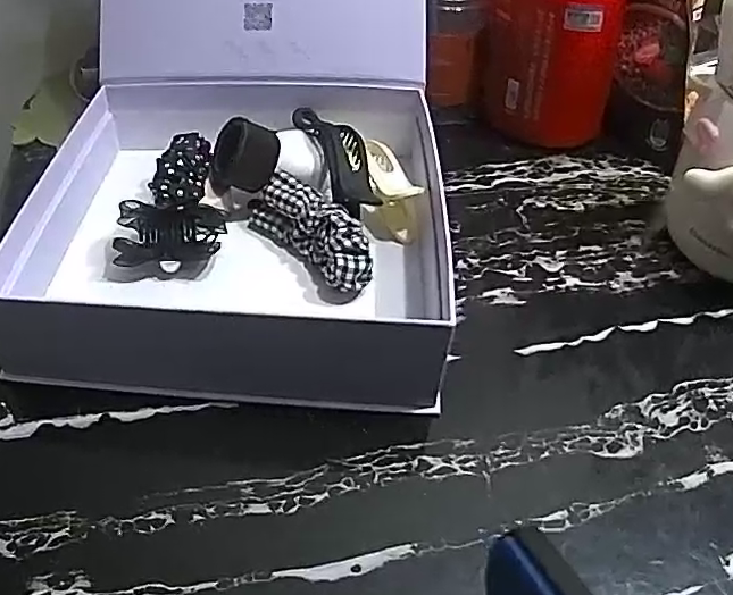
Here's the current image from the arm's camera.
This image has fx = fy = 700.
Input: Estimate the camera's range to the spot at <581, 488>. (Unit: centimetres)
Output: 30.4 centimetres or so.
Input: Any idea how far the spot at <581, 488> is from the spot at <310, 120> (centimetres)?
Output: Around 28.3 centimetres, point to point.
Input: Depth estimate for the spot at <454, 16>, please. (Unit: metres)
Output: Estimated at 0.479 metres.
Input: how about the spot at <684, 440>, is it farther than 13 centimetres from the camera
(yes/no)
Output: Yes
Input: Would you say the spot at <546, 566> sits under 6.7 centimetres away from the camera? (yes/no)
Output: No
